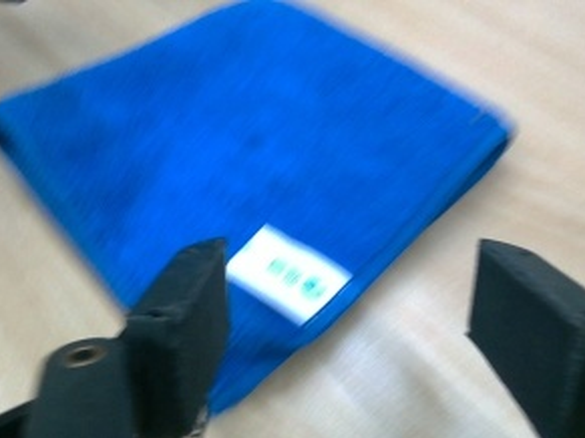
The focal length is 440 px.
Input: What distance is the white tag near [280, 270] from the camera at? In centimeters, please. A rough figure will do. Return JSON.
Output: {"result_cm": 14}
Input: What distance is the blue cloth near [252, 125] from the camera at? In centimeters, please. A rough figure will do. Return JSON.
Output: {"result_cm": 18}
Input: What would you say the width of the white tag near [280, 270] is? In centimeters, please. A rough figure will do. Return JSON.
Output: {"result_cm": 2}
